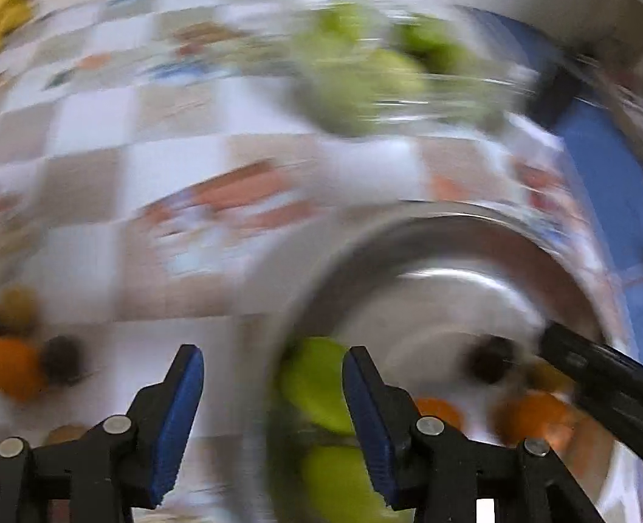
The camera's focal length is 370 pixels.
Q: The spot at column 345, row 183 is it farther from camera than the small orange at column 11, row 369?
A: yes
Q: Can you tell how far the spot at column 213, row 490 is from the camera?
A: Approximately 149 mm.
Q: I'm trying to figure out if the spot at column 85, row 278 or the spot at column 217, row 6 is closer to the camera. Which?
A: The spot at column 85, row 278 is closer to the camera.
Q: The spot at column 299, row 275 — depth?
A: I'd estimate 201 mm.
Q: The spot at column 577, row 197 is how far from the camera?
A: About 274 mm from the camera.
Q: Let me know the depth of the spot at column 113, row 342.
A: The camera is 168 mm from the spot at column 113, row 342.
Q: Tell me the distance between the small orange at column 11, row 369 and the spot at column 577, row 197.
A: Straight line: 418 mm.
